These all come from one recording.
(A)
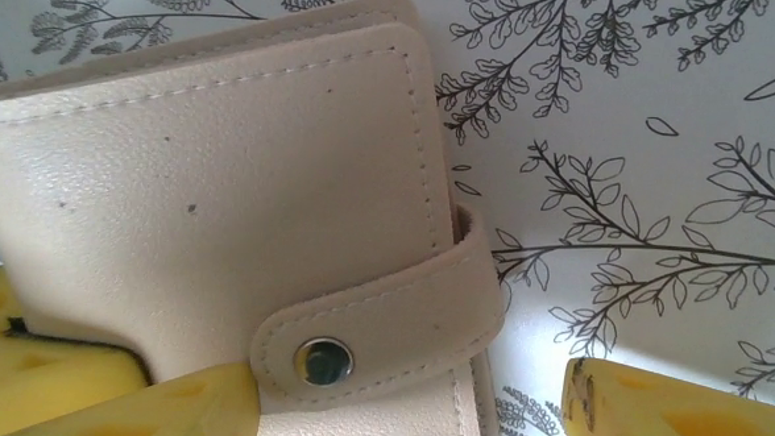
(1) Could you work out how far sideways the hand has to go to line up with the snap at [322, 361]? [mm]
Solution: left by 15 mm
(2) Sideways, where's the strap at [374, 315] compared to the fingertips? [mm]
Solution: left by 6 mm
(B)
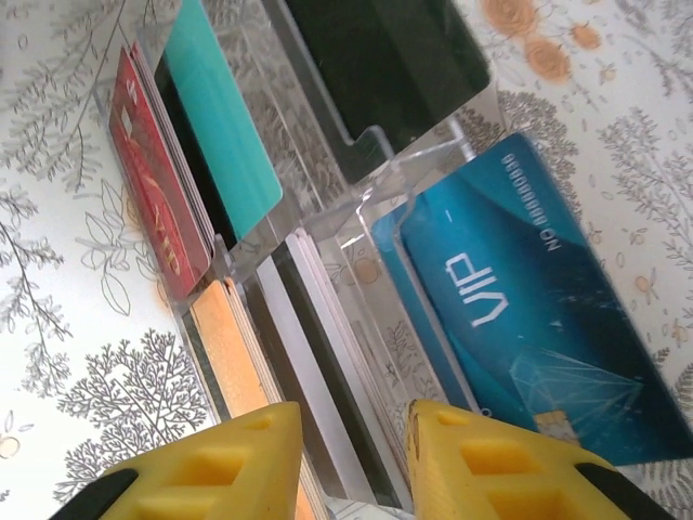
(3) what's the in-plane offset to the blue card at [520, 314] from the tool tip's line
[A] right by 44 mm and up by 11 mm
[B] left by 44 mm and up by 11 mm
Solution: A
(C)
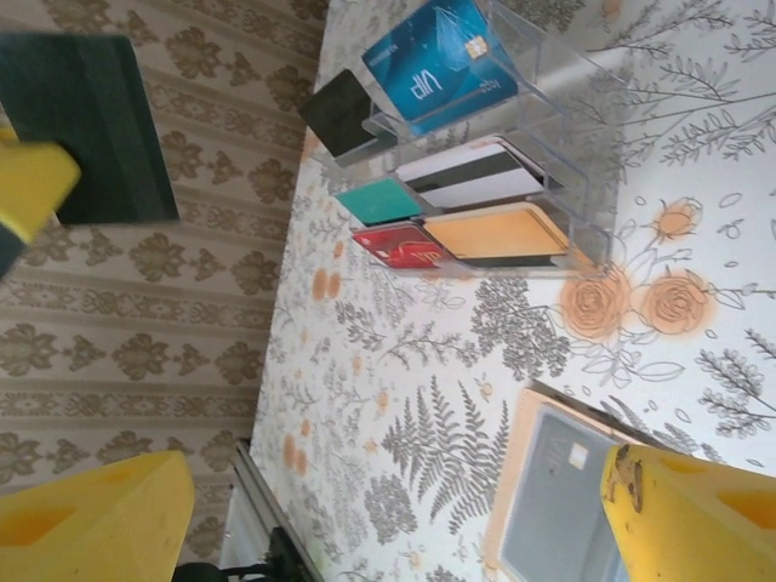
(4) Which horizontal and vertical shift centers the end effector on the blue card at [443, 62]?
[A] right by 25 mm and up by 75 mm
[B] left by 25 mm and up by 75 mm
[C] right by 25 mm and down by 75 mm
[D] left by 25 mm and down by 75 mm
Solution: A
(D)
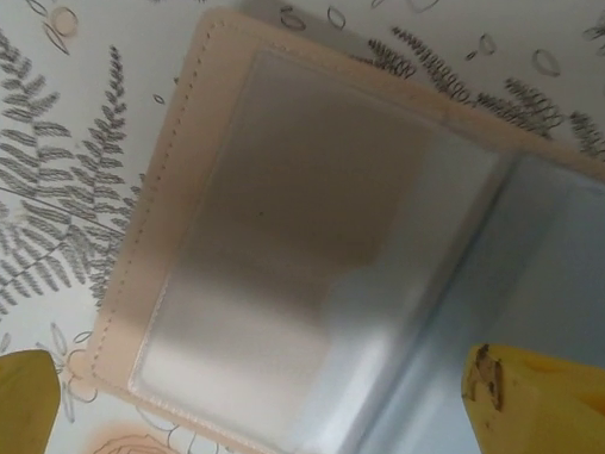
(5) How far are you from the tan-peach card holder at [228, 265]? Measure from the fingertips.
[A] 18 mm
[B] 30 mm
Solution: B
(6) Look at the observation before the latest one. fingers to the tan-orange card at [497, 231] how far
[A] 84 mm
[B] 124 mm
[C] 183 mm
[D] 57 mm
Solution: C
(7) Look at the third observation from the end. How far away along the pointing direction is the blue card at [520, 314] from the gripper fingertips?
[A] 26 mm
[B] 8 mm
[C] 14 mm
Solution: A
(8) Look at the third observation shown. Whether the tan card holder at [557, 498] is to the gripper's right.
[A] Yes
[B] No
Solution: A
